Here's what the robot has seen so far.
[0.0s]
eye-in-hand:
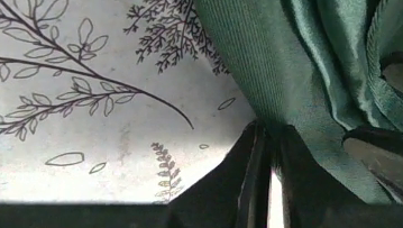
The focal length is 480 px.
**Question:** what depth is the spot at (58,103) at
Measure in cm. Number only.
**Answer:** 10.8

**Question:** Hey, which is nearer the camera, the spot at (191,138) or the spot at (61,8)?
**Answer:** spot at (61,8)

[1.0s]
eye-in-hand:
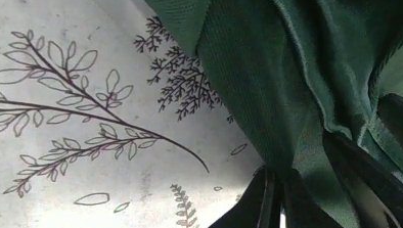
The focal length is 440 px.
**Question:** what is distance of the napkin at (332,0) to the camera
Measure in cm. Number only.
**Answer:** 11.5

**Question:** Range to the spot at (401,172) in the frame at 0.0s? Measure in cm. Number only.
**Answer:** 13.3

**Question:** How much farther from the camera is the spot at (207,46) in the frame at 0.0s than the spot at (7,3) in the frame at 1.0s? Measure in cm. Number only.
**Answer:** 3.6

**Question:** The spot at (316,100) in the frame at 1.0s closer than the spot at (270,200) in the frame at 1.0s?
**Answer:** No

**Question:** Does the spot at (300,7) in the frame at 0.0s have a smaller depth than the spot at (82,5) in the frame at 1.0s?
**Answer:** No

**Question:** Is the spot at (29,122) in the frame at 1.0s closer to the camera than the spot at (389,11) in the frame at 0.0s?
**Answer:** Yes

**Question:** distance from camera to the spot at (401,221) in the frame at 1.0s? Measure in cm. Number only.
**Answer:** 11.0

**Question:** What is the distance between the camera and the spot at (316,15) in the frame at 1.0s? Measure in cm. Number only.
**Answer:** 11.5

